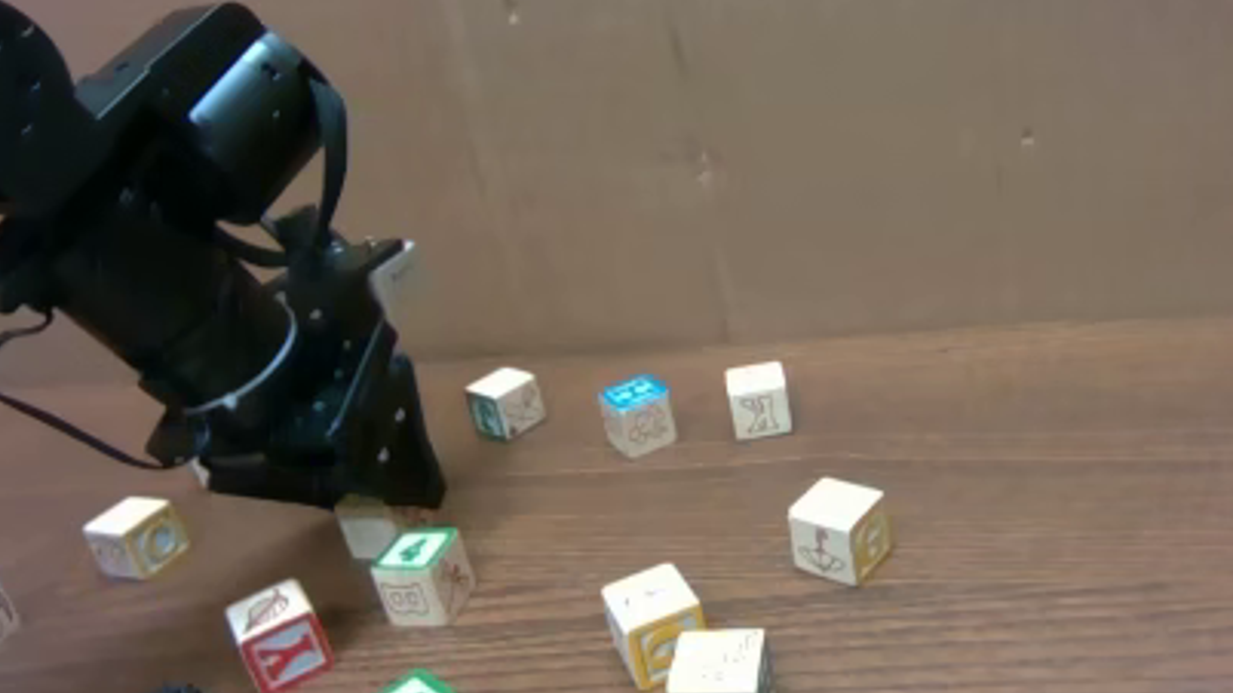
Q1. Suppose an object were set at the exact midpoint of the green-faced cube at <421, 574> and the yellow-sided cube at <651, 599>. Would it show up left of the green-faced cube at <421, 574> in the image?
A1. no

Q2. Suppose the yellow-sided cube at <651, 599> is to be moved into the green-faced cube at <421, 574>'s column of the photo. Is the needed shift toward the left?
A2. yes

